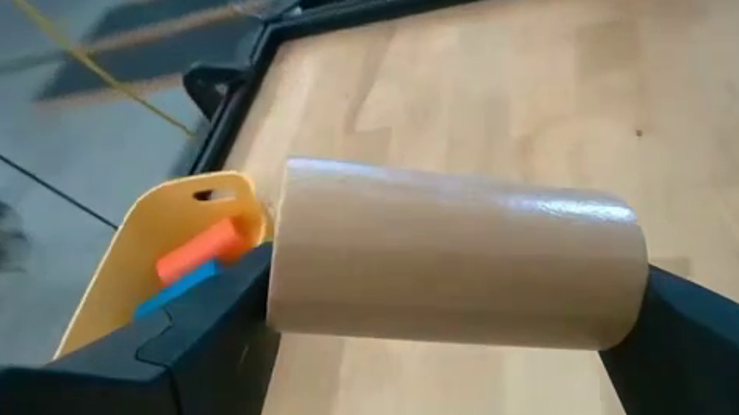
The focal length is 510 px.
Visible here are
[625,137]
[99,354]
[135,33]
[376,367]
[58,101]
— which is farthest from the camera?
[135,33]

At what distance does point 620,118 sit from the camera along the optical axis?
0.33 m

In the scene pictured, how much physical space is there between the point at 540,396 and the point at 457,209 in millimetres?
201

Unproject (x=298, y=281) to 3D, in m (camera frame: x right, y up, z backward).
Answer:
(-0.010, -0.011, -0.077)

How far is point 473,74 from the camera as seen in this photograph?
0.41 metres

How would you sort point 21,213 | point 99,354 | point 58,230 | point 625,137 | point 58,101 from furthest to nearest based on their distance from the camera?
1. point 58,101
2. point 21,213
3. point 58,230
4. point 625,137
5. point 99,354

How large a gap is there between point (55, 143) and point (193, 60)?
76.4 cm

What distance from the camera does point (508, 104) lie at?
372 mm

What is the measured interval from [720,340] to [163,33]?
3202mm

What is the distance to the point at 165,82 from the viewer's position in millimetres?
2461

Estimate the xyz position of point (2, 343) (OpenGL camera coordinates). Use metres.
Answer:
(-1.170, -0.434, -1.673)

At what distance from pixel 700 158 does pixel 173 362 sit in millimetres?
317

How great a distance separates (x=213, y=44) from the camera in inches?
99.93

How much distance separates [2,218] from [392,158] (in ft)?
7.75

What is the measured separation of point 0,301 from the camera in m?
1.82

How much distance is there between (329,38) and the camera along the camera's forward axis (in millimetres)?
524

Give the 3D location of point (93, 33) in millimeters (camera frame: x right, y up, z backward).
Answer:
(-1770, 1117, -3264)

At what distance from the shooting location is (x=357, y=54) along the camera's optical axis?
486mm

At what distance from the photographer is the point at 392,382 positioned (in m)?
0.28

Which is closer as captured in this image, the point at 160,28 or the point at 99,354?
the point at 99,354

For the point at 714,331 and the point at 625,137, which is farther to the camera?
the point at 625,137

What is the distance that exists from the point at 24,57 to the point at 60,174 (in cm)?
175.6

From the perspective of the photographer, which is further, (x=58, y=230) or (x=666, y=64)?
(x=58, y=230)
